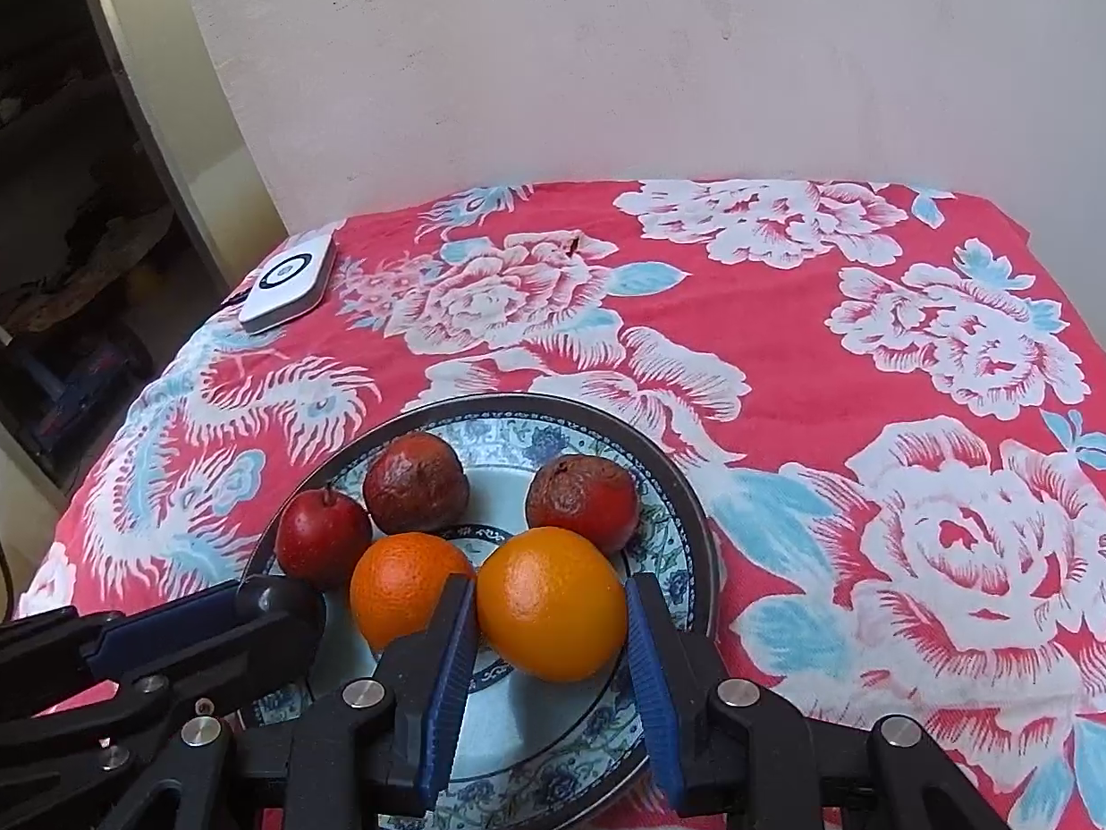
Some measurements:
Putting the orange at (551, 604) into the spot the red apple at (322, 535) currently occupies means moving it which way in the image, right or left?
Left.

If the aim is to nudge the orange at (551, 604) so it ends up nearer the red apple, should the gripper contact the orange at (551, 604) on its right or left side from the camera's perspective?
Right.

